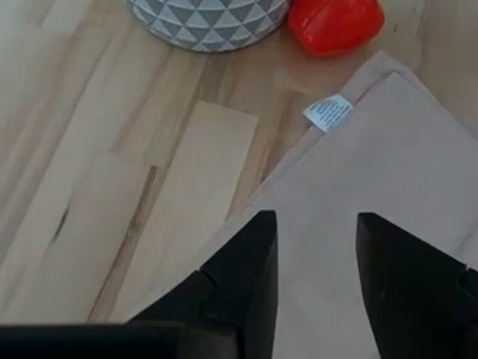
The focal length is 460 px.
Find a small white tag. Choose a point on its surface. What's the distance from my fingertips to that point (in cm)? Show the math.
Where the fingertips would meet: at (319, 237), depth ≈ 11.0 cm
Small white tag: at (325, 113), depth ≈ 29.1 cm
Forward = object depth - fingertip depth = 29.1 - 11.0 = 18.1 cm
Right of the fingertips ≈ 2.0 cm
Down from the fingertips ≈ -4.7 cm
Total distance = √(forward² + right² + down²) = √(18.1² + 2.0² + (-4.7)²) = 18.8 cm
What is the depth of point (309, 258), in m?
0.265
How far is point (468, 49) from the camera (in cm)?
32.7
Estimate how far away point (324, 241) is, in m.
0.268
